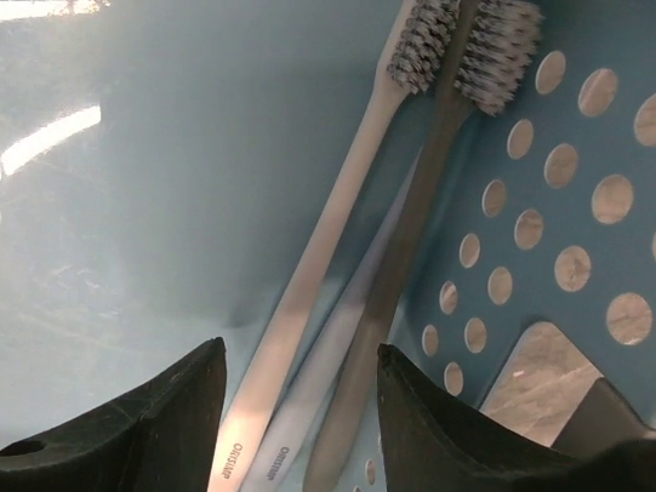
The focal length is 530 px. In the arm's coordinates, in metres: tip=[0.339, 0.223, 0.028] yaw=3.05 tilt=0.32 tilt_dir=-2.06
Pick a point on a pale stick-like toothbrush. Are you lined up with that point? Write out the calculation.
Pale stick-like toothbrush: pixel (318, 372)
Where the gripper would land: (294, 327)
Offset right in the image ≈ 0.007 m
Offset up in the image ≈ -0.017 m
Image right, in the arm's axes = (cos(yaw), sin(yaw)) = (cos(3.05), sin(3.05)) = (-0.996, 0.091)
Image up, in the arm's axes = (-sin(yaw), cos(yaw)) = (-0.091, -0.996)
Move = offset right × image right + offset up × image up = 0.007 × (-0.996, 0.091) + (-0.017) × (-0.091, -0.996) = (-0.005, 0.018) m
Target = tip + move = (0.339, 0.223) + (-0.005, 0.018) = (0.334, 0.241) m
Length of the move = √((-0.005)² + 0.018²) = 0.019 m
Lined up (within 0.02 m)? 0.019 < 0.02, so yes
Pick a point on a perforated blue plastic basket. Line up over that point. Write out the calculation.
Perforated blue plastic basket: pixel (129, 233)
Where the gripper would land: (294, 327)
Offset right in the image ≈ -0.042 m
Offset up in the image ≈ 0.034 m
Image right, in the arm's axes = (cos(yaw), sin(yaw)) = (cos(3.05), sin(3.05)) = (-0.996, 0.091)
Image up, in the arm's axes = (-sin(yaw), cos(yaw)) = (-0.091, -0.996)
Move = offset right × image right + offset up × image up = -0.042 × (-0.996, 0.091) + 0.034 × (-0.091, -0.996) = (0.039, -0.038) m
Target = tip + move = (0.339, 0.223) + (0.039, -0.038) = (0.378, 0.185) m
Length of the move = √(0.039² + (-0.038)²) = 0.054 m
Lined up before the move (within 0.02 m)? 0.054 ≥ 0.02, so no
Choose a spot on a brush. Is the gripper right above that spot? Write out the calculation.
Brush: pixel (492, 47)
Where the gripper would land: (294, 327)
Offset right in the image ≈ 0.043 m
Offset up in the image ≈ 0.079 m
Image right, in the arm's axes = (cos(yaw), sin(yaw)) = (cos(3.05), sin(3.05)) = (-0.996, 0.091)
Image up, in the arm's axes = (-sin(yaw), cos(yaw)) = (-0.091, -0.996)
Move = offset right × image right + offset up × image up = 0.043 × (-0.996, 0.091) + 0.079 × (-0.091, -0.996) = (-0.050, -0.075) m
Target = tip + move = (0.339, 0.223) + (-0.050, -0.075) = (0.289, 0.148) m
Length of the move = √((-0.050)² + (-0.075)²) = 0.090 m
Lined up (within 0.02 m)? 0.090 ≥ 0.02, so no
